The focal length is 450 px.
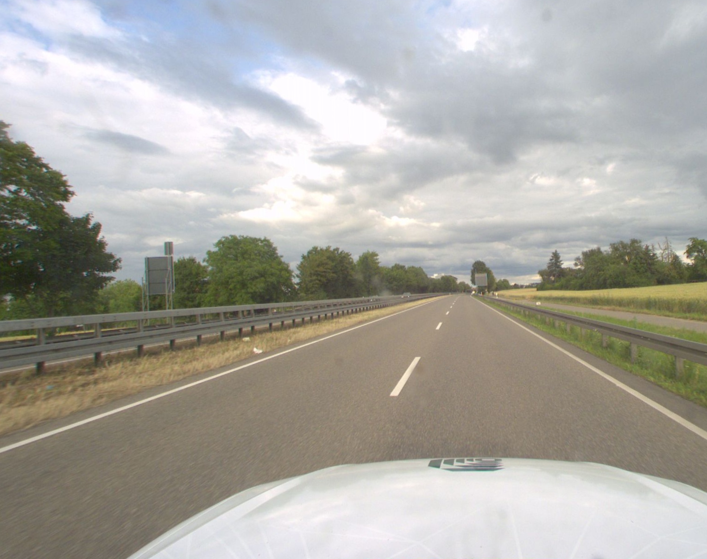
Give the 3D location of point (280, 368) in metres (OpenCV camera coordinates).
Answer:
(-1.35, 1.80, 9.75)

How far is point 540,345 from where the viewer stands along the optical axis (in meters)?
11.4

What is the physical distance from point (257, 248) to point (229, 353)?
5315 cm

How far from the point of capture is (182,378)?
9121 mm

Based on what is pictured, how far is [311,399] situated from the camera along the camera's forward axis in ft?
22.2

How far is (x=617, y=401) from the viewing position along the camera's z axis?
535 centimetres

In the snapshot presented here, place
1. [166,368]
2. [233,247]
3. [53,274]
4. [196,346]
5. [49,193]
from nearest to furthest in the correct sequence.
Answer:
[166,368] → [196,346] → [49,193] → [53,274] → [233,247]

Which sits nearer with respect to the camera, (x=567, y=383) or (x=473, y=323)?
(x=567, y=383)

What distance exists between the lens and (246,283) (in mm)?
61734

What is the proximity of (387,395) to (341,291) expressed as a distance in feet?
238

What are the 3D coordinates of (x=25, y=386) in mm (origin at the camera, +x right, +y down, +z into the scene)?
(-5568, 1886, 9528)

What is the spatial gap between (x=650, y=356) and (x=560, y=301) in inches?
1829

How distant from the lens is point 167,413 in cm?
653

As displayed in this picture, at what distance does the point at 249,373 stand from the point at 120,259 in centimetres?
2379

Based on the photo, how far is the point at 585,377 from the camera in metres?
6.97

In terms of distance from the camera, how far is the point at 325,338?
1588 cm

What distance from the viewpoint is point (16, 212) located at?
2324 cm

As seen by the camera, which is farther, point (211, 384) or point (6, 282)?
point (6, 282)

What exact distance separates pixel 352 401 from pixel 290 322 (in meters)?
19.5

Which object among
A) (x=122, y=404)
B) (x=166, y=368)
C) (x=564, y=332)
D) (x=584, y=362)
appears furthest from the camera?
(x=564, y=332)

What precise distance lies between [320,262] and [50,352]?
57.0m

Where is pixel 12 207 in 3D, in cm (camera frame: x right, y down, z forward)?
(-1598, -344, 2664)

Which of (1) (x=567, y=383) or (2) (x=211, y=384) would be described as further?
(2) (x=211, y=384)
